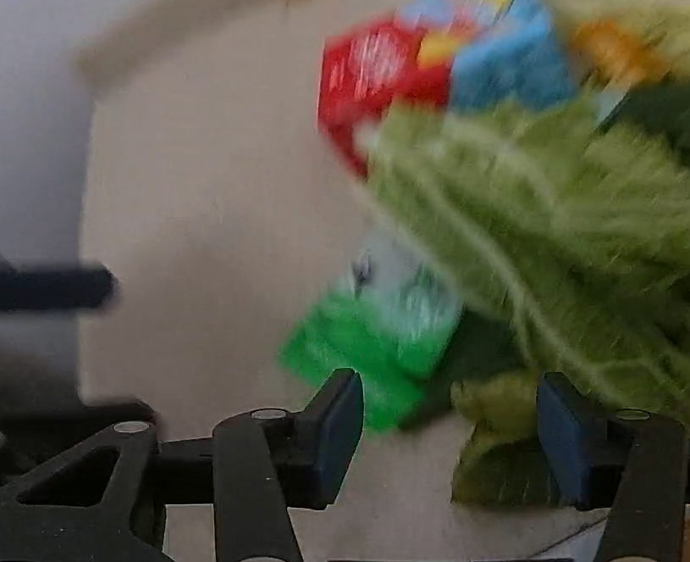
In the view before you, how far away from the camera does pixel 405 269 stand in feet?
0.74

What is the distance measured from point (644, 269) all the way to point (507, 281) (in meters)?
0.04

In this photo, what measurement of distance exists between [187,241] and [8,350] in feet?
1.51

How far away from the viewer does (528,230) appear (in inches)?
7.26

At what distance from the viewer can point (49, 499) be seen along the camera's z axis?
7.6 centimetres

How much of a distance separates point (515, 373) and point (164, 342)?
166 mm

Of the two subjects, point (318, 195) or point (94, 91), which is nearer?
point (318, 195)

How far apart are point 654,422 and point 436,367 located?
0.12m

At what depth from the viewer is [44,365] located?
2.217 feet

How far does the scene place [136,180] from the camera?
36.8 cm

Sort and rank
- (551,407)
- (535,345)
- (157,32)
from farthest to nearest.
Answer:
(157,32) → (535,345) → (551,407)

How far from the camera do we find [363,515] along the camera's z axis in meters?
0.20

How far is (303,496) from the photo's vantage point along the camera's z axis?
0.309ft

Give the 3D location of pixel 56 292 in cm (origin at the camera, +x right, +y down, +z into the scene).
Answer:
(-10.0, 0.5, 20.1)

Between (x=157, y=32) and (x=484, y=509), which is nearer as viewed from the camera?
(x=484, y=509)

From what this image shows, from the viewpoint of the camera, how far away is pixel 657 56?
8.97 inches

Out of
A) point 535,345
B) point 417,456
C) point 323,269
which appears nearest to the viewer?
point 535,345

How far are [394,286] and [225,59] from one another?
0.26m

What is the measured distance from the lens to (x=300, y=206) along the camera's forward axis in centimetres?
29.6

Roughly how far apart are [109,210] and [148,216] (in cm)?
3.8

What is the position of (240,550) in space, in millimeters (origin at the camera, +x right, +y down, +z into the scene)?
(-12, 29, 64)

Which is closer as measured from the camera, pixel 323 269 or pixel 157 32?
pixel 323 269

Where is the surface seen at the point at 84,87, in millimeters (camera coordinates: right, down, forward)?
(-214, -148, 458)
